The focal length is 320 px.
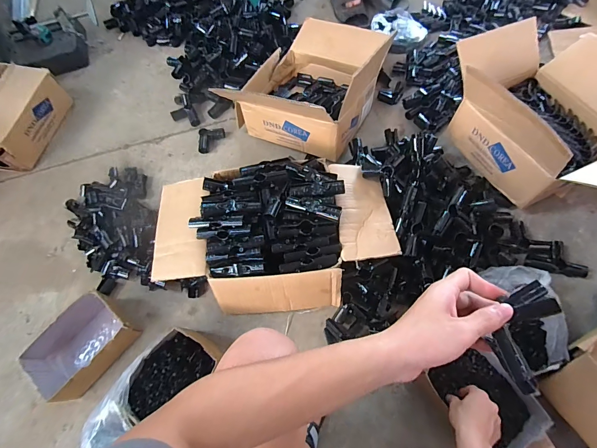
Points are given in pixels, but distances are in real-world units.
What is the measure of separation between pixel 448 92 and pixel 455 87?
1.27 inches

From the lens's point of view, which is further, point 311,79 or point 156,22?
point 156,22

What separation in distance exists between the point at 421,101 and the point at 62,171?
1.175 m

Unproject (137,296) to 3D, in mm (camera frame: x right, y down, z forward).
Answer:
(-430, 192, 858)

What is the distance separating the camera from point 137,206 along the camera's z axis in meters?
0.934

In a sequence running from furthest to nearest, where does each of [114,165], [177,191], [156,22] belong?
1. [156,22]
2. [114,165]
3. [177,191]

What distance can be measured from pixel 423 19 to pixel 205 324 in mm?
1333

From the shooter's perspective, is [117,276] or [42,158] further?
[42,158]

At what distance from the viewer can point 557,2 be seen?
1235 mm

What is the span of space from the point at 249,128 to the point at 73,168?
1.904ft

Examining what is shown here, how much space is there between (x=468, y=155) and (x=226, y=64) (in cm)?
83.0

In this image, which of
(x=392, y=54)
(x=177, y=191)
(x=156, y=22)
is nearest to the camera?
(x=177, y=191)

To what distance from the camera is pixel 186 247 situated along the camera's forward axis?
0.762m

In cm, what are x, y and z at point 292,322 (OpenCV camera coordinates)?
(-1.4, 25.0, 82.0)

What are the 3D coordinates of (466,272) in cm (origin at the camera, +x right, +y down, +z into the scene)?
(18.3, 5.2, 35.2)

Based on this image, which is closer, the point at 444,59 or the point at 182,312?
the point at 182,312

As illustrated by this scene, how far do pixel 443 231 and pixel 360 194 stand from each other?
0.211m

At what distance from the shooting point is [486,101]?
0.787m

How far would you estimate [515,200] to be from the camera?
2.825 feet

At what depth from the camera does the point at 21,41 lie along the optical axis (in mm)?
1239

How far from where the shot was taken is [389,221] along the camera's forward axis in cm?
78.4

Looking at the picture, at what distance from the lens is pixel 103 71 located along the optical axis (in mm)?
1238

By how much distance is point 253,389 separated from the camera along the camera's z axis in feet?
1.013
